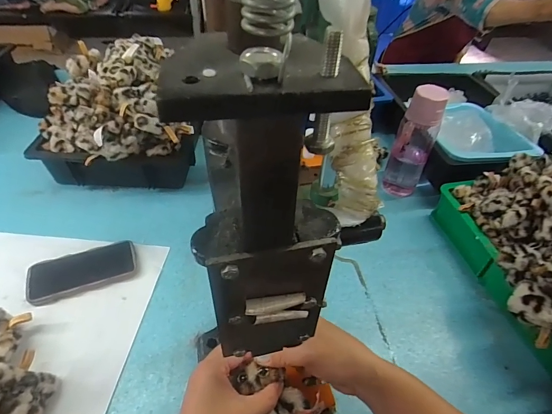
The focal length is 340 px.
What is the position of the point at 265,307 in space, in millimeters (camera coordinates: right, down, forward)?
(-6, 66, 221)

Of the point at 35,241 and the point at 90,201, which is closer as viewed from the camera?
the point at 35,241

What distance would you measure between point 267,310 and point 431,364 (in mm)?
397

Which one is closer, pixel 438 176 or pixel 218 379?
pixel 218 379

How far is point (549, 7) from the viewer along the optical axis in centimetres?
95.4

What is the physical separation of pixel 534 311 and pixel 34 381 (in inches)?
26.72

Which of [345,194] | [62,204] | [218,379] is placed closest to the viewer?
[345,194]

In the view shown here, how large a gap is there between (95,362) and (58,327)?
0.305 ft

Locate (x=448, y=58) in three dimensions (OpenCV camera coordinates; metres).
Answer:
(0.804, -0.687, 1.595)

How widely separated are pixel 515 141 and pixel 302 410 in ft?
2.473

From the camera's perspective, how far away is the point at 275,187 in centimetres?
16.9

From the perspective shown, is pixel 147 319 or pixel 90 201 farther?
pixel 90 201

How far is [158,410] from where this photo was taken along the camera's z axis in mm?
448

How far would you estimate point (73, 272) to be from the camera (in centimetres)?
59.3

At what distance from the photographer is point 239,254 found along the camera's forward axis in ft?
0.648

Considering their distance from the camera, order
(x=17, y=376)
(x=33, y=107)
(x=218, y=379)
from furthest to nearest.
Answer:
(x=33, y=107)
(x=17, y=376)
(x=218, y=379)

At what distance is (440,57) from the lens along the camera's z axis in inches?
62.38

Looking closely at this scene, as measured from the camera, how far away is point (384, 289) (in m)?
0.595

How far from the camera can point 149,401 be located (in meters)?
0.454

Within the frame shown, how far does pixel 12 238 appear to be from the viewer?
64.9 centimetres

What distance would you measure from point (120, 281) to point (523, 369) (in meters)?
0.661

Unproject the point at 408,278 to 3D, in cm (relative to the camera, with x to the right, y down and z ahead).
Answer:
(24.2, 13.2, 61.3)

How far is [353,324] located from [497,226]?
30.4 centimetres
